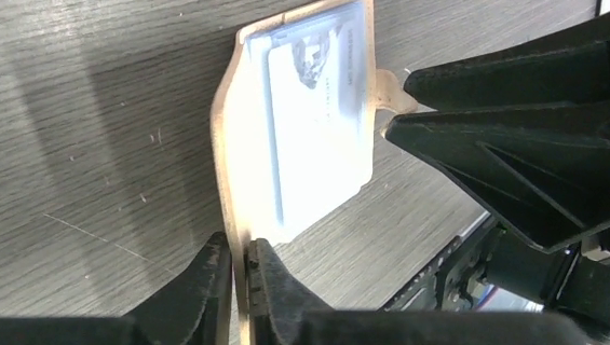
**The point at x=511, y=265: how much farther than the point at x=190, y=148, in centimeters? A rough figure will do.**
29

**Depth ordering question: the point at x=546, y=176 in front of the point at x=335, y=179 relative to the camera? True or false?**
True

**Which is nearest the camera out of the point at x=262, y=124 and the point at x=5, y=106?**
point at x=5, y=106

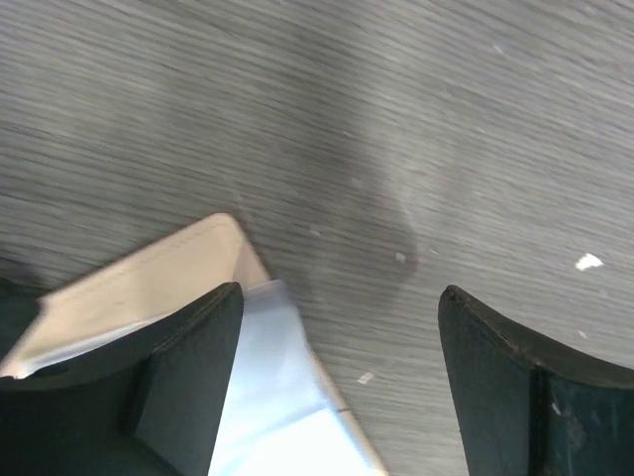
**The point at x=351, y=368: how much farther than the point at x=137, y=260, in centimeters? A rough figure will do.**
3

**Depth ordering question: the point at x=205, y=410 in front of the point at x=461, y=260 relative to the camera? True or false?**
True

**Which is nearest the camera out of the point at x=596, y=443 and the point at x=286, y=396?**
point at x=596, y=443

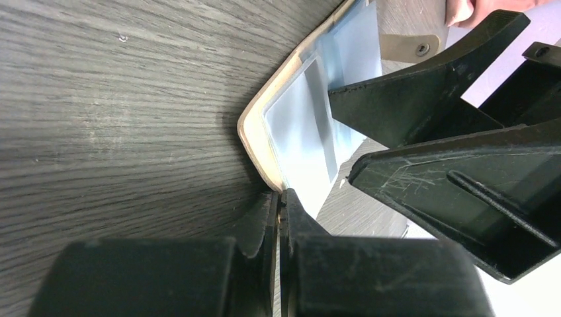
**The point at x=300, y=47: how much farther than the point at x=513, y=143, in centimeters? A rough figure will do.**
4

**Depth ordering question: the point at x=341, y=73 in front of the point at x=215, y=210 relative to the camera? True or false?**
False

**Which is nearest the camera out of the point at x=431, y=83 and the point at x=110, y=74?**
point at x=110, y=74

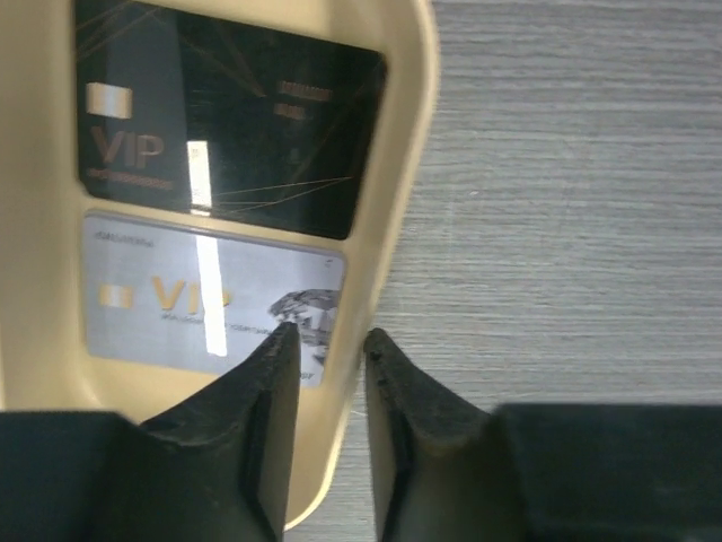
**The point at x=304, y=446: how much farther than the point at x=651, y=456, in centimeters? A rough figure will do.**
15

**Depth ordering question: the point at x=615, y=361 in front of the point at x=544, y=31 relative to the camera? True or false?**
False

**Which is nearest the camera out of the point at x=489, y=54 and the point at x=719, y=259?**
point at x=489, y=54

